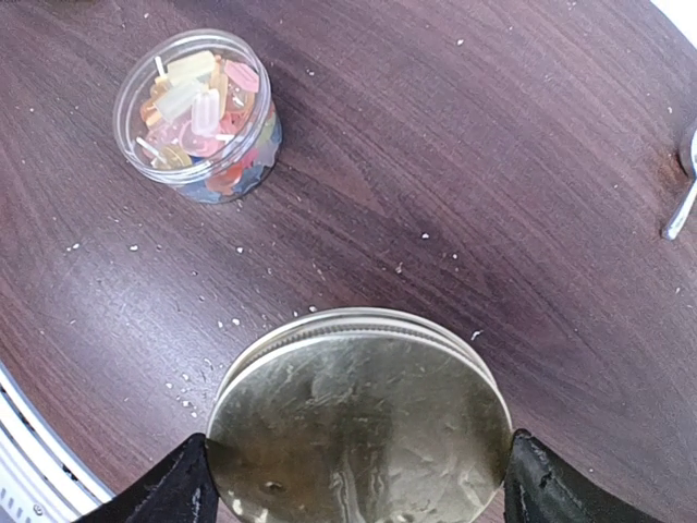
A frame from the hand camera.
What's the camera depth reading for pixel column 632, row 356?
roughly 8.5in

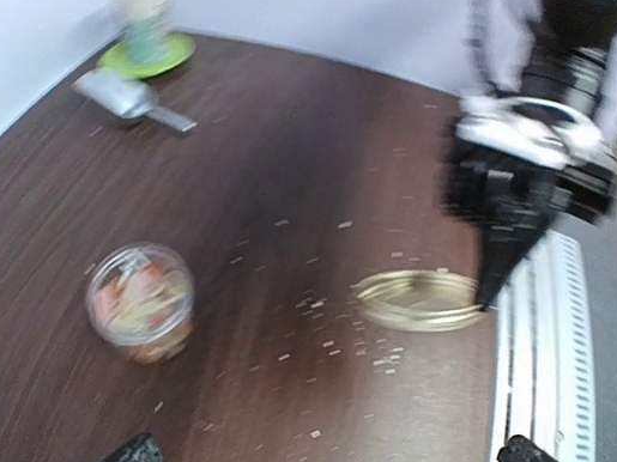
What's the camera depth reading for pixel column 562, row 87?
roughly 6.9in

